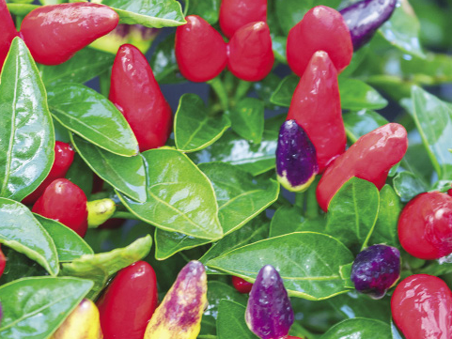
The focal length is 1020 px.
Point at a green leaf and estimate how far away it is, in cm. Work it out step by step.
Pixel: (18, 130)
Edges: (14, 199), (22, 41)
Apparent size = sqrt((22 - 14)^2 + (199 - 41)^2) = 158 px
Actual size ≈ 4.4 cm
Distance = focal length * actual size / apparent size = 1020 * 4.4 / 158 = 28.4 cm
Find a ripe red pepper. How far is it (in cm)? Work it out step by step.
Pixel: (319, 109)
Edges: (313, 54), (324, 169)
Apparent size = sqrt((324 - 313)^2 + (169 - 54)^2) = 116 px
Actual size ≈ 3.3 cm
Distance = focal length * actual size / apparent size = 1020 * 3.3 / 116 = 29.0 cm
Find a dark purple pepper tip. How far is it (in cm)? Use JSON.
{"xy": [269, 306], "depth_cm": 27.0}
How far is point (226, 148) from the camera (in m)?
0.325
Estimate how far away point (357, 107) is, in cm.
32.3
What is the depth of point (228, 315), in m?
0.286
